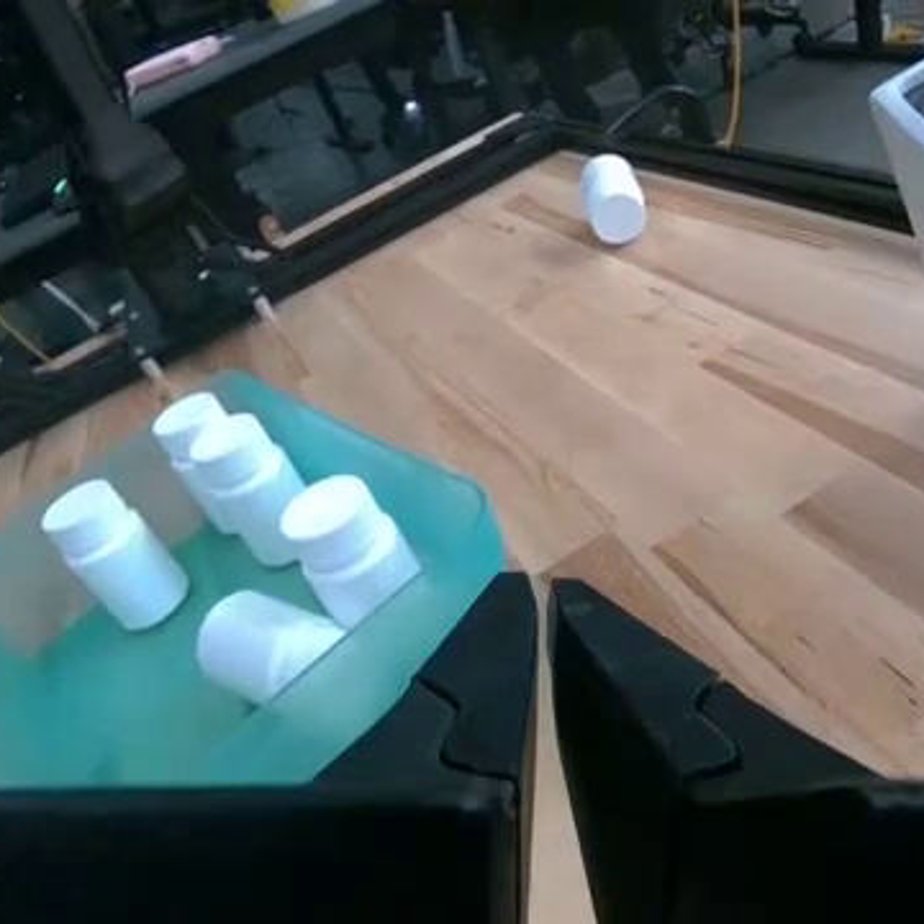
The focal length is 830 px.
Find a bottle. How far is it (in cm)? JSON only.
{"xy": [116, 555], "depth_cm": 39.2}
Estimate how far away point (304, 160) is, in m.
3.774
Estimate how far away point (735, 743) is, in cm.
6.2
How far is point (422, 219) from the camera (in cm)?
76.0
